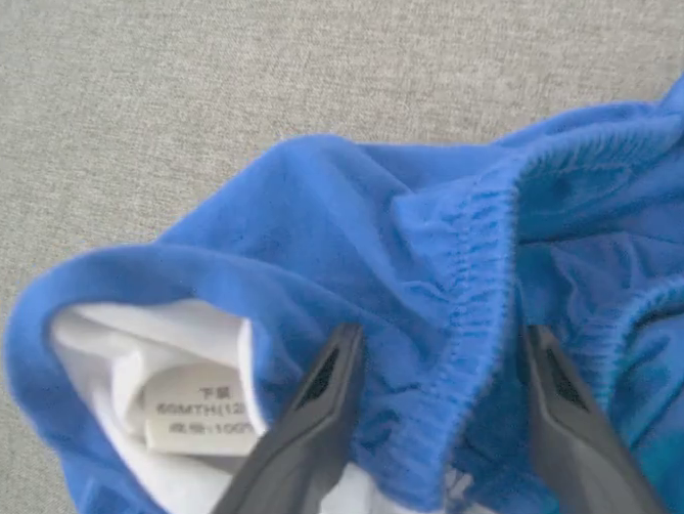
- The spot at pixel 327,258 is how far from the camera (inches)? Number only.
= 5
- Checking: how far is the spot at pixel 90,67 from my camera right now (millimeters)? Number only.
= 222
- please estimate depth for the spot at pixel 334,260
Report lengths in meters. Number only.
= 0.12
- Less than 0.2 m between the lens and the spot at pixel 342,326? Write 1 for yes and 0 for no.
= 1
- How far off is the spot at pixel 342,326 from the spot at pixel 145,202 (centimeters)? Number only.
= 11
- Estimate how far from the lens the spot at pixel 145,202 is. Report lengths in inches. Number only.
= 7
